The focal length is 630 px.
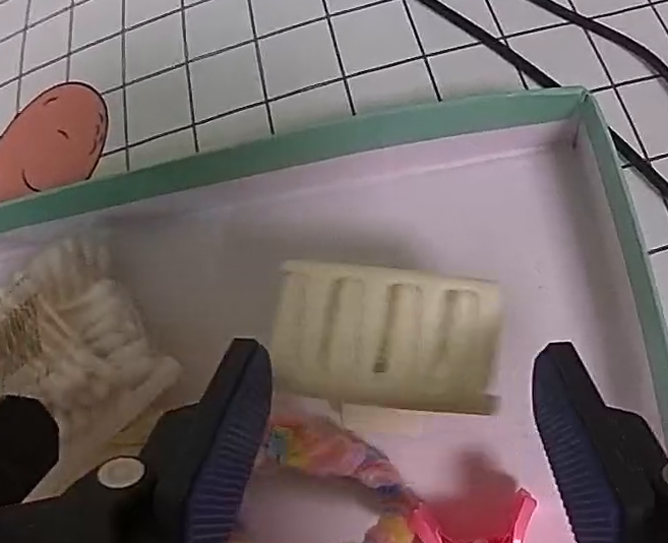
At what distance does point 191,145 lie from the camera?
0.743 feet

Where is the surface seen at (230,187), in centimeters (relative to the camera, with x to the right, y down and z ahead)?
(-3.3, -2.6, 19.8)

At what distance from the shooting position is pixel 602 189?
0.551 feet

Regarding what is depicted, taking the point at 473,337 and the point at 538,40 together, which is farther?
the point at 538,40

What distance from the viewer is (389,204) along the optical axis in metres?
0.197

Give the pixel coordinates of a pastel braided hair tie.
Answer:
(324,500)

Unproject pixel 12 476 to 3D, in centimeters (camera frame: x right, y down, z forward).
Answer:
(-6.2, 4.1, 10.5)

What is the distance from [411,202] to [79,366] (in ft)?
0.367

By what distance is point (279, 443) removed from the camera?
16.8 cm

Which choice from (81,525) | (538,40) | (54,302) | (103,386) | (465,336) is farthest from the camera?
(538,40)

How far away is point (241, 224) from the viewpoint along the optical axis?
0.206 m

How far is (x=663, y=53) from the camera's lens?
0.190 m

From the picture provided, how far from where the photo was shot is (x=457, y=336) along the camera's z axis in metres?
0.141

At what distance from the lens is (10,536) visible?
0.243 ft

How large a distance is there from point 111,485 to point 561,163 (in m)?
0.161

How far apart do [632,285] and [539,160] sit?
5.4cm

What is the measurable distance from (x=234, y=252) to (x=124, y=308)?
1.70 inches

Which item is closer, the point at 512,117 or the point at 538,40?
the point at 512,117
